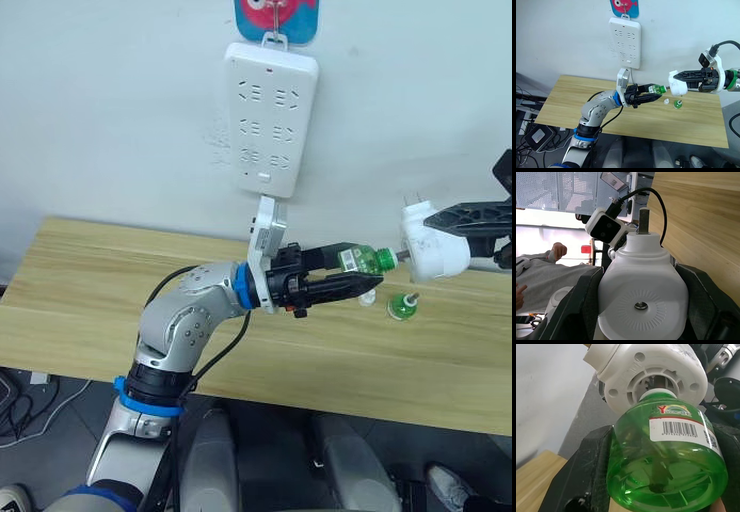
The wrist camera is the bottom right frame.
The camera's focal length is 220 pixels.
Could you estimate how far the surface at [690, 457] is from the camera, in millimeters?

Somewhere near 69 mm.

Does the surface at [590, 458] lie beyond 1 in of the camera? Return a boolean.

True

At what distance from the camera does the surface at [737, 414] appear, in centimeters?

28.1 cm or so.

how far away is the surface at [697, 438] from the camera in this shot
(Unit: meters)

It's 0.071 m away.

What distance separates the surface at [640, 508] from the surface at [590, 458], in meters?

0.032 m or so.

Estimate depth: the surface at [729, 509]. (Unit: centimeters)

About 7.6 cm.

